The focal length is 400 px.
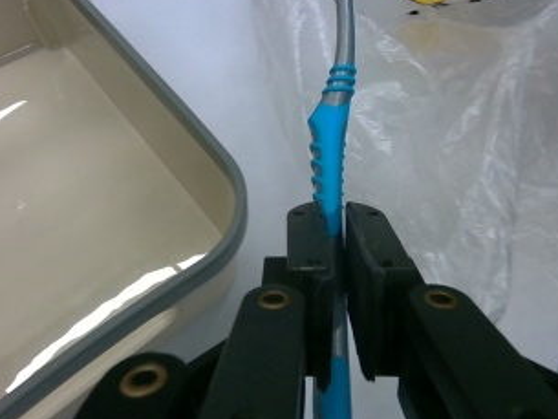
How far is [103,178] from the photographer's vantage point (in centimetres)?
26.8

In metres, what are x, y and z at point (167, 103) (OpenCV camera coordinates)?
(-0.054, -0.051, 0.195)

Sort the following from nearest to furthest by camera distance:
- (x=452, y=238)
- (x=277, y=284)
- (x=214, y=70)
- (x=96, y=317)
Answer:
(x=277, y=284)
(x=96, y=317)
(x=452, y=238)
(x=214, y=70)

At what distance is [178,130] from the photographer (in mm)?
205

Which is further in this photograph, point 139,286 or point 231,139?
point 231,139

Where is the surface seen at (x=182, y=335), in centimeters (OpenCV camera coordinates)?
(-5.5, 7.2, 23.1)

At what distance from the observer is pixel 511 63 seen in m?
0.324

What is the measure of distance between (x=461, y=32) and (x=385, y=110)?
119 mm

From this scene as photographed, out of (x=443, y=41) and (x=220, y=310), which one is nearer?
(x=220, y=310)

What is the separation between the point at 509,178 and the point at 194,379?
0.288 m

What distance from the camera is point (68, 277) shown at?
24.0 centimetres

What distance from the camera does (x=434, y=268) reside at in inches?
9.91

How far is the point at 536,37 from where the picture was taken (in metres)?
0.337

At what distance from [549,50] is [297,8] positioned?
0.223 metres

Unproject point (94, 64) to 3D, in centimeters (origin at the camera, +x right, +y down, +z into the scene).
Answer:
(-12.4, -9.7, 27.3)

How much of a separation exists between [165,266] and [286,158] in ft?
0.358

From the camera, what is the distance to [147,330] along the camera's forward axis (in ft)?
0.585

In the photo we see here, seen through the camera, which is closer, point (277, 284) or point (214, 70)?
point (277, 284)

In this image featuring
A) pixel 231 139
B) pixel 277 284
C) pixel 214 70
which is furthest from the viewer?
pixel 214 70

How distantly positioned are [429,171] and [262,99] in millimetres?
135

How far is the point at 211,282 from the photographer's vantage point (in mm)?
192

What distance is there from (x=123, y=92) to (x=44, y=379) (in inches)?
6.79

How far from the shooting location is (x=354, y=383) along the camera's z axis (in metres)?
0.222
